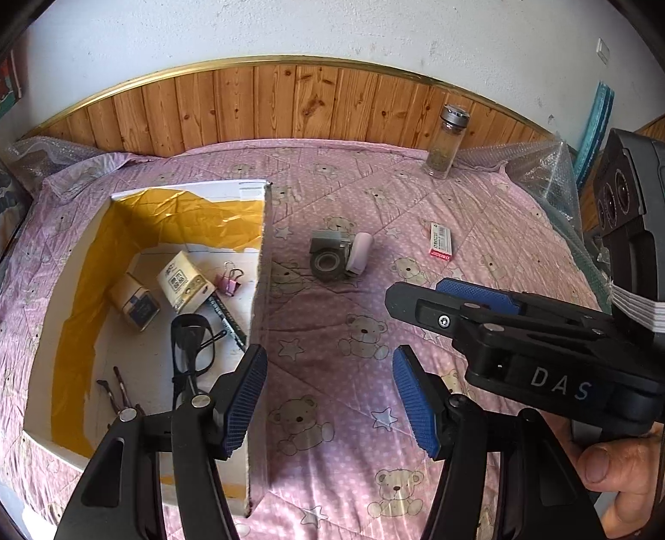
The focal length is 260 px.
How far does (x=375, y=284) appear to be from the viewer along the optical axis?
1.167ft

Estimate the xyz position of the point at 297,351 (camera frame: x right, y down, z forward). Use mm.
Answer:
(-40, 92, 283)

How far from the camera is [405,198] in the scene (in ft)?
1.654

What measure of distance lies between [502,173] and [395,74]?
17.78 inches

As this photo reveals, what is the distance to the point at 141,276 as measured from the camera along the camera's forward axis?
1.014 ft

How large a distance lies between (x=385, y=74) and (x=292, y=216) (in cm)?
41.2

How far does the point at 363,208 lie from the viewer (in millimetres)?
463

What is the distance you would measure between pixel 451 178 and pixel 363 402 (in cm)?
58.7

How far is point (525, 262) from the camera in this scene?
0.439m

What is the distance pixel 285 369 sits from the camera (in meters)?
0.268

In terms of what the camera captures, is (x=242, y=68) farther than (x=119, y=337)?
Yes

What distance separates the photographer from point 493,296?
147mm

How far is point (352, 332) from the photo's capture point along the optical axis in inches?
12.08

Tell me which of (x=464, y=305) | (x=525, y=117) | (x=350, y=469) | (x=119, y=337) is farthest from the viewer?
(x=525, y=117)

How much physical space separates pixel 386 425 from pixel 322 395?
3.02 inches

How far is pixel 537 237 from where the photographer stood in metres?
0.510

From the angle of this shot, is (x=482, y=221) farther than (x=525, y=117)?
No

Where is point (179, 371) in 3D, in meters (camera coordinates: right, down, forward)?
(-0.167, 0.109, 0.236)

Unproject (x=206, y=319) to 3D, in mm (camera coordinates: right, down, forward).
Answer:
(-143, 55, 270)

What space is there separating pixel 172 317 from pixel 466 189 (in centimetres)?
66.7

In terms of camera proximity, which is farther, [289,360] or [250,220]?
[250,220]

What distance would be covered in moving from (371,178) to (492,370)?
0.519m

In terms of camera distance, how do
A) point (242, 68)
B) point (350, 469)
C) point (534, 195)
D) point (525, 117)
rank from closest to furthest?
point (350, 469)
point (242, 68)
point (525, 117)
point (534, 195)
